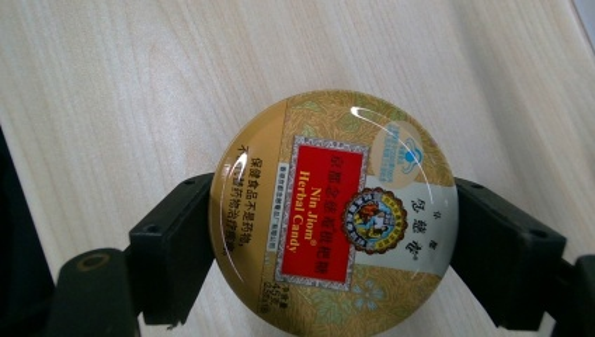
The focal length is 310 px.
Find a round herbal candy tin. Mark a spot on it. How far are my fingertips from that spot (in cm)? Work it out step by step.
Where the fingertips would meet: at (321, 186), depth ≈ 11.2 cm
Round herbal candy tin: at (333, 211), depth ≈ 7.2 cm
Ahead = object depth - fingertip depth = 7.2 - 11.2 = -4.0 cm
Right of the fingertips ≈ 0.0 cm
Down from the fingertips ≈ 0.4 cm
Distance = sqrt(ahead^2 + right^2 + down^2) = sqrt((-4.0)^2 + 0.0^2 + 0.4^2) = 4.0 cm
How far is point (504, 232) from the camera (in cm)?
6.6
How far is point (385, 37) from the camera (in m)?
0.122
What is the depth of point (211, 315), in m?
0.118
